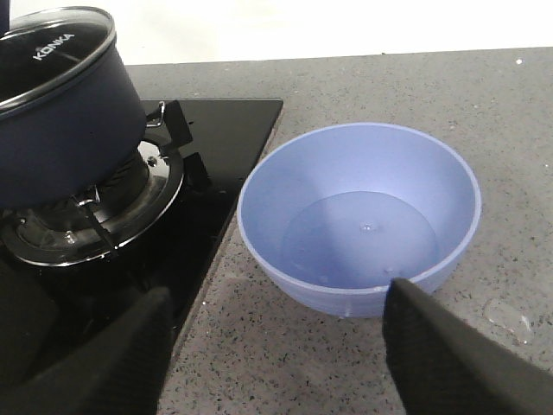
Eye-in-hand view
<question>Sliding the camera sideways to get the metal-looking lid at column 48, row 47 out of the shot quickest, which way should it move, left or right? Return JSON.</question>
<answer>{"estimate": "right"}</answer>
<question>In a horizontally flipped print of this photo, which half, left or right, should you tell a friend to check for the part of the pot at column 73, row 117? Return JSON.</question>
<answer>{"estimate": "right"}</answer>
